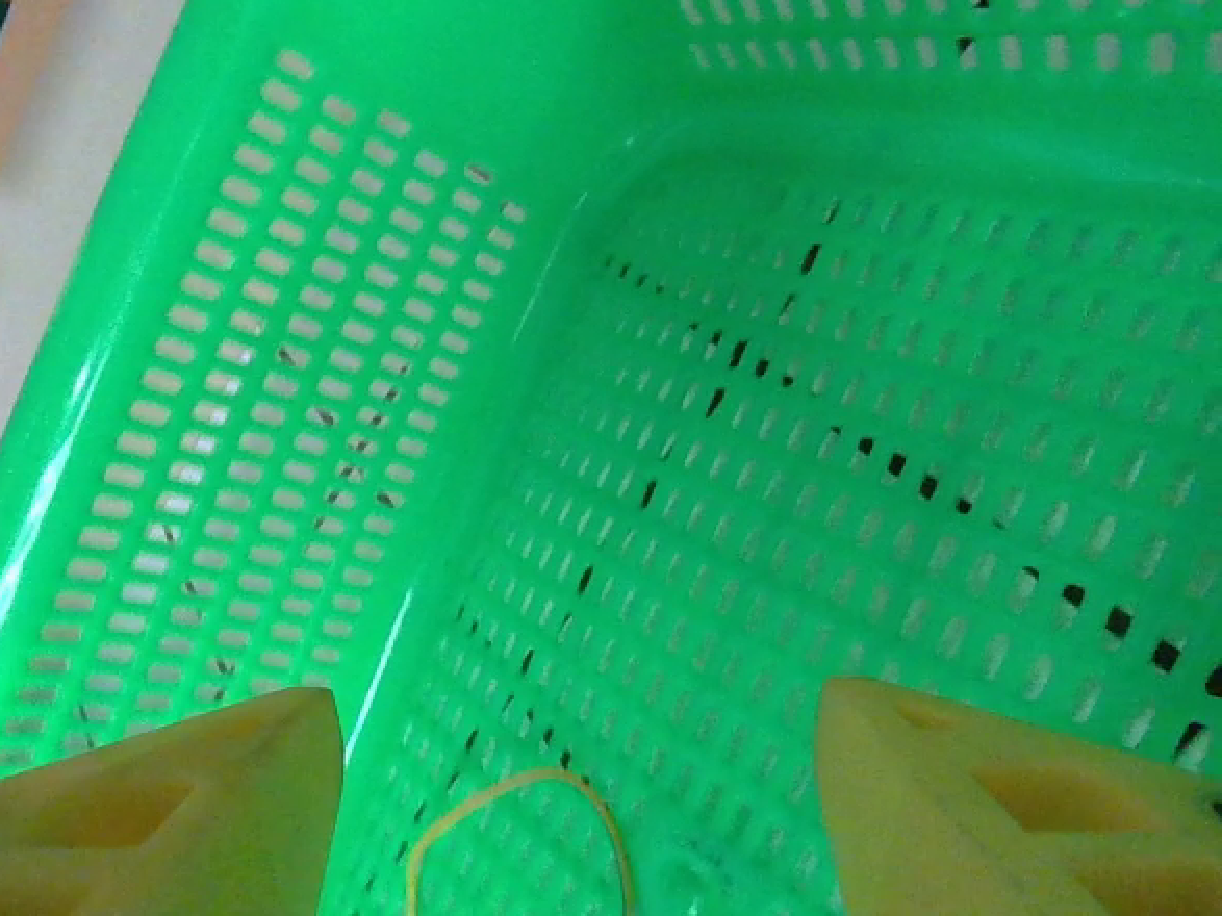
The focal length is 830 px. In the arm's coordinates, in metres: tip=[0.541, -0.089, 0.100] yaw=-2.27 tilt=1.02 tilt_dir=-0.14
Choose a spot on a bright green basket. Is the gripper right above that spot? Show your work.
Bright green basket: at (604, 332)
Where the gripper would land: (852, 718)
Offset right in the picture ≈ -0.047 m
Offset up in the picture ≈ 0.090 m
Picture right, in the arm's axes = (cos(yaw), sin(yaw)) = (cos(-2.27), sin(-2.27)) = (-0.644, -0.765)
Picture up, in the arm's axes = (-sin(yaw), cos(yaw)) = (0.765, -0.644)
Move = offset right × picture right + offset up × picture up = -0.047 × (-0.644, -0.765) + 0.090 × (0.765, -0.644) = (0.099, -0.022) m
Target = tip + move = (0.541, -0.089) + (0.099, -0.022) = (0.640, -0.111) m
Distance to move = √(0.099² + (-0.022)²) = 0.101 m
Lined up (within 0.02 m)? 0.101 ≥ 0.02, so no
